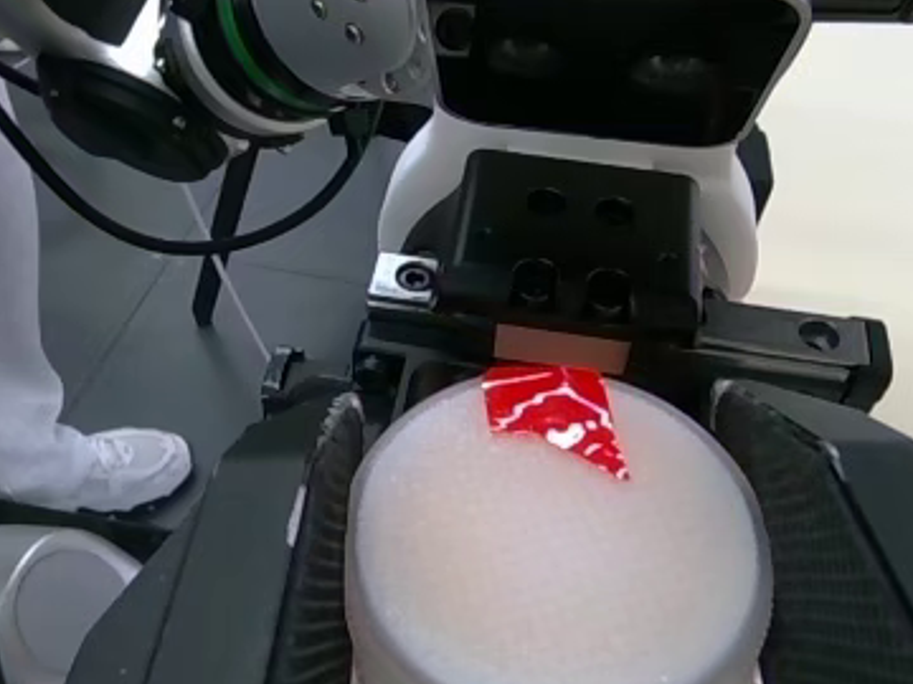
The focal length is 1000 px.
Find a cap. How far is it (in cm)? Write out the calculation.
Location: (556, 578)
Edge pixels: (348, 619), (767, 619)
Apparent span = 767 − 348 = 419 px
Real span ≈ 3.4 cm
Distance = focal length × real span / apparent span = 1000 × 3.4 / 419 = 8.1 cm
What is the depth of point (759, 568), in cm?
8.3
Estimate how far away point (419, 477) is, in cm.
8.9
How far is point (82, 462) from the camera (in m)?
1.059
